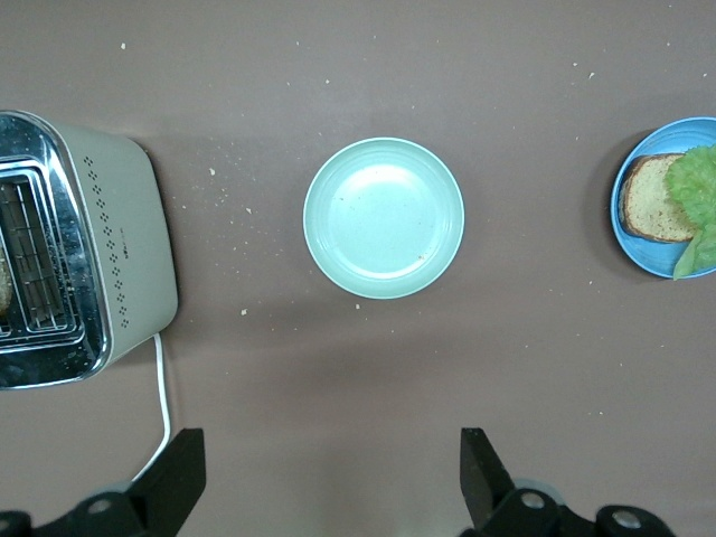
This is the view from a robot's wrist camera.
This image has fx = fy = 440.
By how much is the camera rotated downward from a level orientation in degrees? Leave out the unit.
81
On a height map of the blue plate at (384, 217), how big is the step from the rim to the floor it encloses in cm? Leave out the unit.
2
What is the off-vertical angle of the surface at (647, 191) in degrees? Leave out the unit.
85
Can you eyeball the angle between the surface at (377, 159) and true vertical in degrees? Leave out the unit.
70
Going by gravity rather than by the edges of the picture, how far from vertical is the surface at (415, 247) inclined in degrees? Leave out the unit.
87
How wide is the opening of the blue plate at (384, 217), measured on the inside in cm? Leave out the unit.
18
